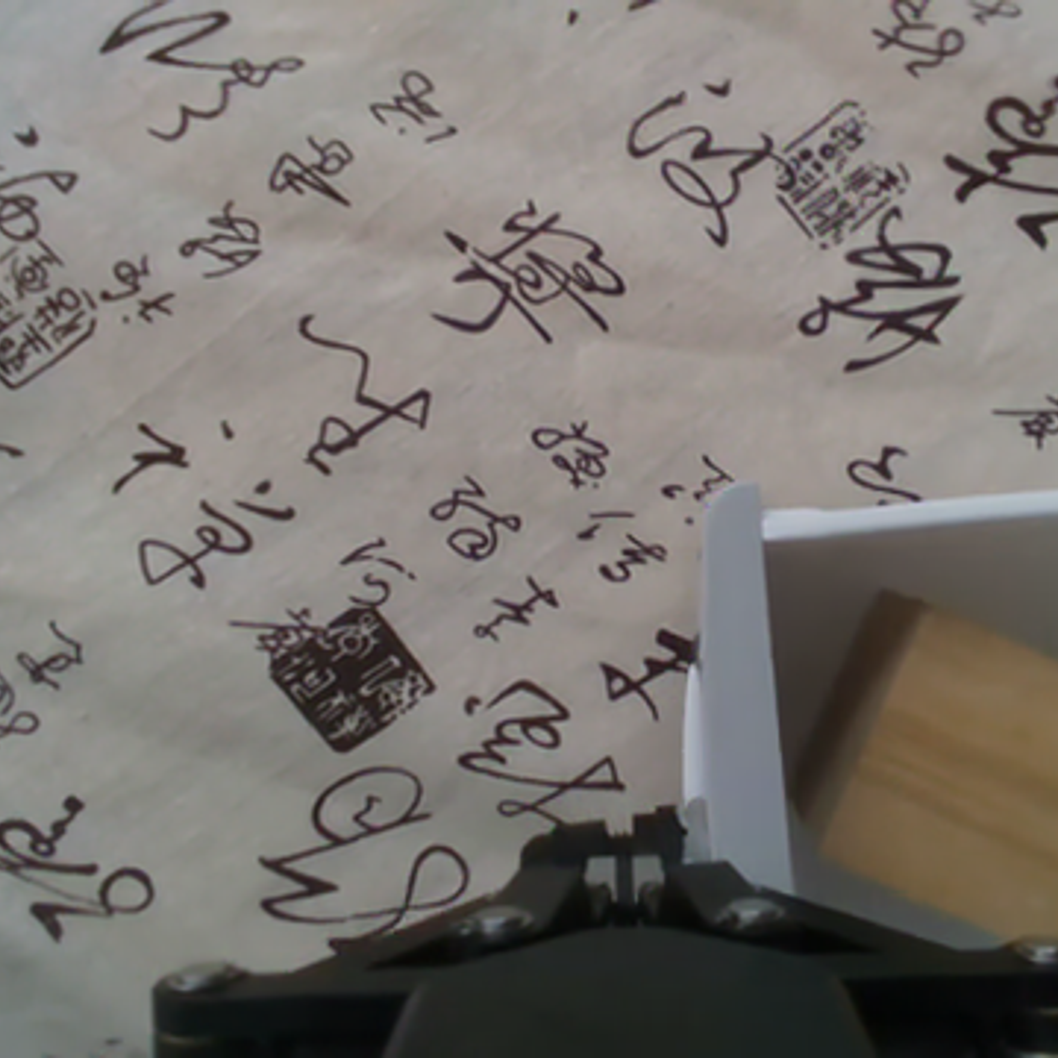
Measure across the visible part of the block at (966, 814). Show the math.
Real span ≈ 5.6 cm
Edge pixels: (925, 904), (1039, 655)
Span in pixels = √((1039 − 925)² + (904 − 655)²) = 274 px
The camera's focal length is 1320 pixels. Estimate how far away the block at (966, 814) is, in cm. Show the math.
Depth = focal length × real span ÷ span in pixels = 1320 × 5.6 ÷ 274 = 27.0 cm
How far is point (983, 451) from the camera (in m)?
0.339
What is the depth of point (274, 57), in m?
0.332
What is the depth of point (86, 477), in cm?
33.0
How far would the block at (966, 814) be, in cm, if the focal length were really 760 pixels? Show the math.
Depth = focal length × real span ÷ span in pixels = 760 × 5.6 ÷ 274 = 15.5 cm
